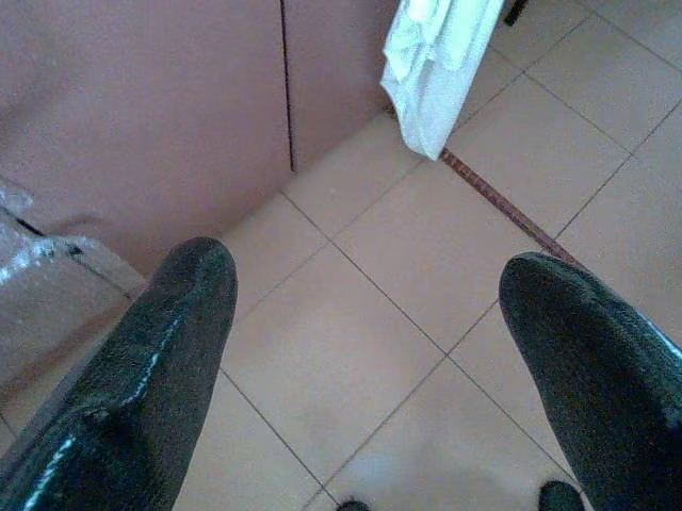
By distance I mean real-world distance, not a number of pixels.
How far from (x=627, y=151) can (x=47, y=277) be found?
1038mm

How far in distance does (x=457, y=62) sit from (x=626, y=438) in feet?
1.96

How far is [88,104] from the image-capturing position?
1.267 feet

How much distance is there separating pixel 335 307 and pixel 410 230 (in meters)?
0.21

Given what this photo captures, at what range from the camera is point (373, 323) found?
776mm

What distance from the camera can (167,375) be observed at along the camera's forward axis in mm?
63

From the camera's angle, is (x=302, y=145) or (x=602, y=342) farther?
(x=302, y=145)

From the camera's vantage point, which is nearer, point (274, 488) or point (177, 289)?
point (177, 289)

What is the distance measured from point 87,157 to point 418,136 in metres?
0.55

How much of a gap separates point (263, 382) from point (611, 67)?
98.1 cm

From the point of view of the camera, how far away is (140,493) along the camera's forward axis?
6.0 cm

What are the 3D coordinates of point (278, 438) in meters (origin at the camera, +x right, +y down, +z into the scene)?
(-0.107, 0.300, 0.710)

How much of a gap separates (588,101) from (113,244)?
95.0cm

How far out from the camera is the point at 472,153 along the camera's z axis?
2.896ft

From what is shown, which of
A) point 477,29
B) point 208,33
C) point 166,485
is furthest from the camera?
point 477,29

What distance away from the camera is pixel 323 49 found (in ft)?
1.92

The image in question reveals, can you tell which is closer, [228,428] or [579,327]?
[579,327]

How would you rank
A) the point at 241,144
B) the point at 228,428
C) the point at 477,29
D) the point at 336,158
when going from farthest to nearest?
the point at 336,158
the point at 228,428
the point at 241,144
the point at 477,29

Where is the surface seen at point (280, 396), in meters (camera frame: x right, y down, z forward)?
(-0.107, 0.238, 0.730)

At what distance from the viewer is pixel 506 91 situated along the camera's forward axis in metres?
0.93

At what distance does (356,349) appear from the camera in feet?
2.50

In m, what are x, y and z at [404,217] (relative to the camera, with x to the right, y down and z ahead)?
(0.115, -0.071, 0.838)

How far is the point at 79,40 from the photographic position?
13.30 inches
